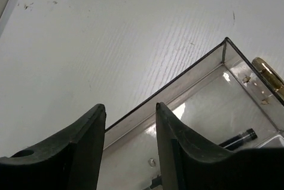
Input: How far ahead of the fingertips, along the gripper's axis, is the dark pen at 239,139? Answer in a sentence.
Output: In the pointing direction, the distance still to close between the jaws and the dark pen at 239,139 is 0.9 centimeters.
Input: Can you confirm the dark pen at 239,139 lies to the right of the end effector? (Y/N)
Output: Y
